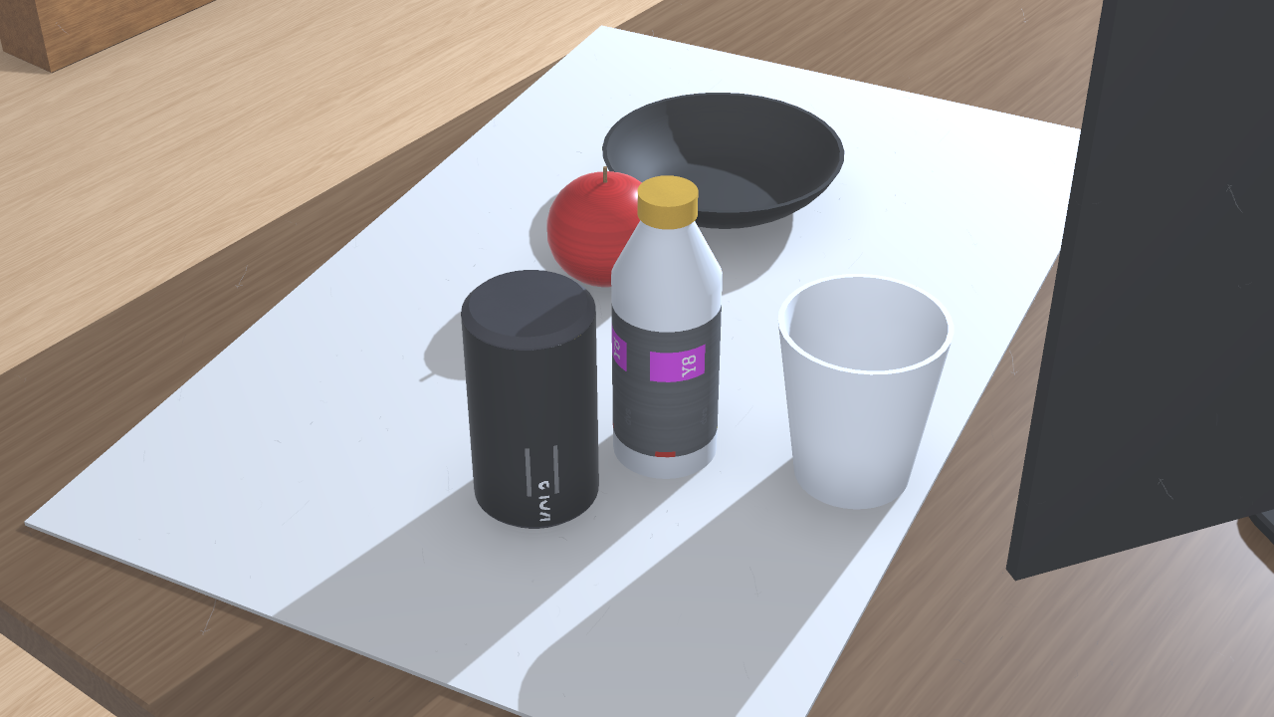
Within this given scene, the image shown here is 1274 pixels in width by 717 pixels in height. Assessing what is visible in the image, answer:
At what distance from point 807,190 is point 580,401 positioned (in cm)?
34.6

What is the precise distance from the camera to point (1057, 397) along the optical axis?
69.1 cm

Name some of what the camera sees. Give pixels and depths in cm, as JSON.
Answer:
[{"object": "can", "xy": [531, 397], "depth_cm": 83.8}, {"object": "bowl", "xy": [730, 153], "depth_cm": 119.5}]

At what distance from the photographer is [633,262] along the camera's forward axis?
2.832ft

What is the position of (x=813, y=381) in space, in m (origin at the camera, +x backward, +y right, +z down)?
(-0.856, 0.087, 0.012)

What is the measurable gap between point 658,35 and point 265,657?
27.46 inches

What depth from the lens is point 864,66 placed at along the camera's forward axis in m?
1.321

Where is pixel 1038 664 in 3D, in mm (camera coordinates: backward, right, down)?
(-821, 191, 145)

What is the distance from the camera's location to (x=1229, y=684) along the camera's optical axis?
810 millimetres

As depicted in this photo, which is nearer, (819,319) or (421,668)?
(421,668)

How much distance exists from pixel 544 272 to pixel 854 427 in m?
0.173

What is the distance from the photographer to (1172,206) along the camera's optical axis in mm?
653

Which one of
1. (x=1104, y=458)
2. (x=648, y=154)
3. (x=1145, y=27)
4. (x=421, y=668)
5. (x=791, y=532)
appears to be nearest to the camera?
(x=1145, y=27)

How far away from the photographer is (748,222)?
1091mm

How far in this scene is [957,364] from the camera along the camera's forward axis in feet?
3.308

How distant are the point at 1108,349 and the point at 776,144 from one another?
0.531 meters

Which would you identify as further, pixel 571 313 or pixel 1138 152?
pixel 571 313

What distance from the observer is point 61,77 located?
9.114ft
